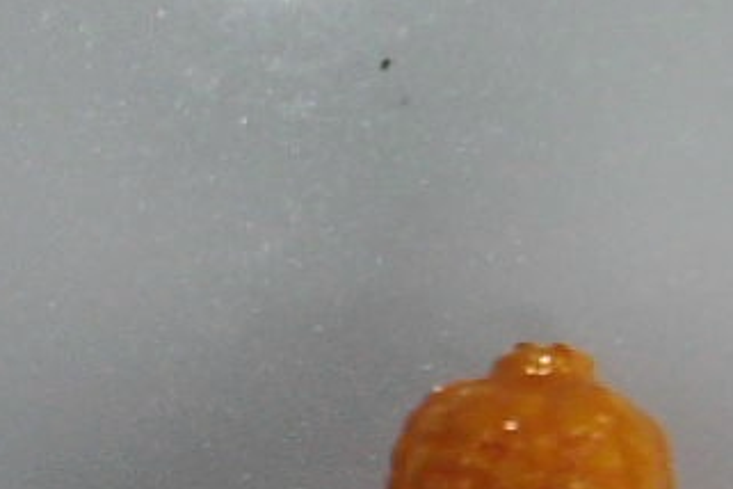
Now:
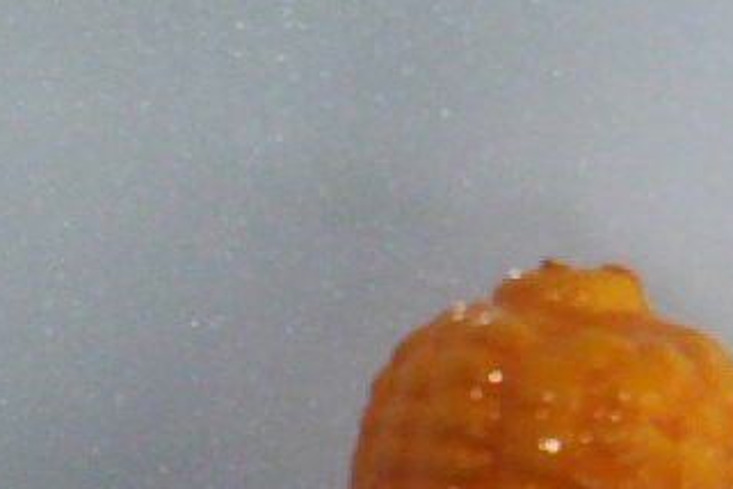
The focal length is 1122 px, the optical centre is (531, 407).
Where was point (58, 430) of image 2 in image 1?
[59, 464]
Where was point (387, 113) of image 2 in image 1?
[291, 212]
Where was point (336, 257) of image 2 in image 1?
[260, 319]
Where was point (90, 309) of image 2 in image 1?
[79, 372]
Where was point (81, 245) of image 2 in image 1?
[71, 326]
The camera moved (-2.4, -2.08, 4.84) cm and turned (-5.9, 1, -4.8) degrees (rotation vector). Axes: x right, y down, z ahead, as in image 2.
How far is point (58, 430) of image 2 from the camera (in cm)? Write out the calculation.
In image 1: (59, 464)
Lens distortion: small
With the camera's turn undone = (59, 464) rotated by (5.9, -1, 4.8) degrees = (37, 308)
Parallax in y = 308 − 430 = -122 px
Pixels from centre = 308 − 407 = -99 px
Depth = (focal length × move down − pixels from centre × move ahead) / parallax = (1122 × (-2.08) − (-99) × 4.84) / (-122) = (-2333.76 − (-479.16)) / (-122) = -1854.6 / (-122) = 15.2 cm
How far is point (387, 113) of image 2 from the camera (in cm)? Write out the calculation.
In image 1: (291, 212)
Lens distortion: small
With the camera's turn undone = (291, 212) rotated by (5.9, -1, 4.8) degrees = (287, 68)
Parallax in x = 287 − 387 = -100 px
Pixels from centre = 287 − 531 = -244 px
Depth = (focal length × move right − pixels from centre × move ahead) / parallax = (1122 × (-2.4) − (-244) × 4.84) / (-100) = (-2692.8 − (-1180.96)) / (-100) = -1511.84 / (-100) = 15.1 cm
